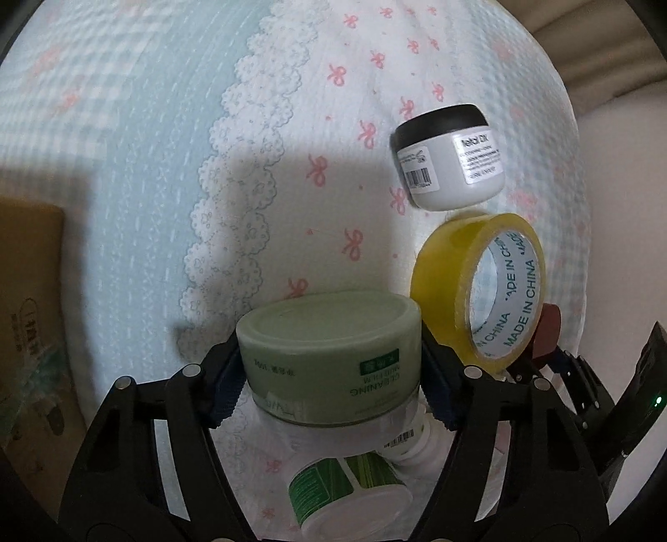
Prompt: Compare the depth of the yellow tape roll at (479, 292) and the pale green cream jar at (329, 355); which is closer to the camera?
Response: the pale green cream jar

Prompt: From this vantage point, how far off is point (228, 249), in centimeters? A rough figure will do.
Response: 11 cm

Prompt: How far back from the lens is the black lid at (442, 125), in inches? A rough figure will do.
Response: 4 in

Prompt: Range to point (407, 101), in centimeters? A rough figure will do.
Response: 14 cm

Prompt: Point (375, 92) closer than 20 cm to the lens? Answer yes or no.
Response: yes

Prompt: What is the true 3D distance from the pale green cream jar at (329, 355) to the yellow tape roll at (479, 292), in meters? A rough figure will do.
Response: 0.14 m

